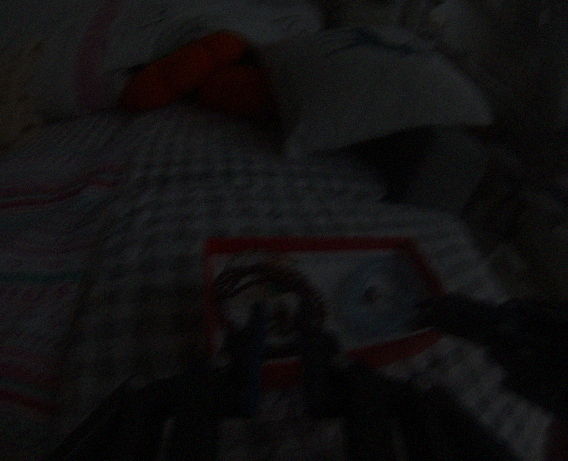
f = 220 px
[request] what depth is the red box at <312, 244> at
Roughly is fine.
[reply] 20 cm
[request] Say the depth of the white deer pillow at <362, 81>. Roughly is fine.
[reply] 36 cm
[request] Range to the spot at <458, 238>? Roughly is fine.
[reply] 35 cm
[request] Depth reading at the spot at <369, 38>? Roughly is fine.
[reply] 39 cm
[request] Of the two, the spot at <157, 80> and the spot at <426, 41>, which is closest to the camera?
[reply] the spot at <157, 80>
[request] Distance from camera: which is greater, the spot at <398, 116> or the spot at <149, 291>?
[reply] the spot at <398, 116>
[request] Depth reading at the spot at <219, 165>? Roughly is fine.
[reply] 38 cm
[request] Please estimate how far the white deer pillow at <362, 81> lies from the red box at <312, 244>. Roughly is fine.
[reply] 32 cm
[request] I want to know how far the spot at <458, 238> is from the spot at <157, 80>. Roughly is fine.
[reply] 69 cm
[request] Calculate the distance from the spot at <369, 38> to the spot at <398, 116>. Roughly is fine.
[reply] 21 cm
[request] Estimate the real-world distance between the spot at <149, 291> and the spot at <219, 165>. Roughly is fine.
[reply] 24 cm
